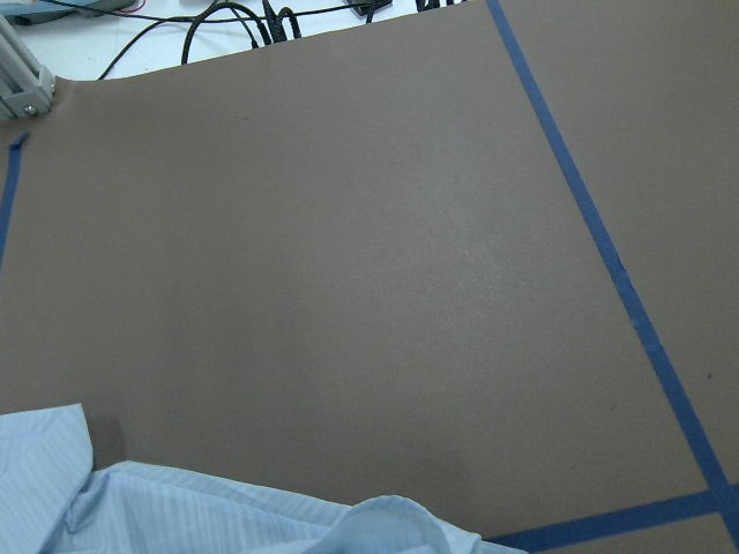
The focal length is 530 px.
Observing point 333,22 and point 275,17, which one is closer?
point 275,17

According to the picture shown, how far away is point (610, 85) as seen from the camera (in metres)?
0.389

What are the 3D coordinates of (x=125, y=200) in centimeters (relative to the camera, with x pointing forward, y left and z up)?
(38.7, 17.8, 5.4)

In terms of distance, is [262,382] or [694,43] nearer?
[262,382]

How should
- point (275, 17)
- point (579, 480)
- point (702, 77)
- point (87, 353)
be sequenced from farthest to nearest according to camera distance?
point (275, 17), point (702, 77), point (87, 353), point (579, 480)

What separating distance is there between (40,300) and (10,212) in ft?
0.292

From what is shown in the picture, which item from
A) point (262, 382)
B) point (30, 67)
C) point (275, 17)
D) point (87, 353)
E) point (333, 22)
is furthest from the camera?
point (333, 22)

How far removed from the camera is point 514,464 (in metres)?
0.272

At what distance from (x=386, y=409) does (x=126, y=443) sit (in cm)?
14.8

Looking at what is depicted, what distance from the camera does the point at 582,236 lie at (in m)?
0.332

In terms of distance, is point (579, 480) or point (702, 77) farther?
point (702, 77)

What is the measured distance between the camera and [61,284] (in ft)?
1.172

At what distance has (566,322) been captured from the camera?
1.002 ft

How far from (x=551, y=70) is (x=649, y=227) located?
0.150 m

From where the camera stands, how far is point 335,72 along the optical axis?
42.9 centimetres

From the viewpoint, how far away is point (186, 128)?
416 millimetres

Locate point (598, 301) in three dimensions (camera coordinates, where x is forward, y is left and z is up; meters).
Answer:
(0.309, -0.132, -0.015)

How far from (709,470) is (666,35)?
0.323 metres

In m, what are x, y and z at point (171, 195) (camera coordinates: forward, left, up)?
(0.385, 0.144, 0.057)

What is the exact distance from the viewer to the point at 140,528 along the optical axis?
10.73 inches

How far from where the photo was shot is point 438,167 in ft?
1.214

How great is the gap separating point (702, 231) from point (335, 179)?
23.6 cm

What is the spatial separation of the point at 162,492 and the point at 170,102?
30.1 centimetres
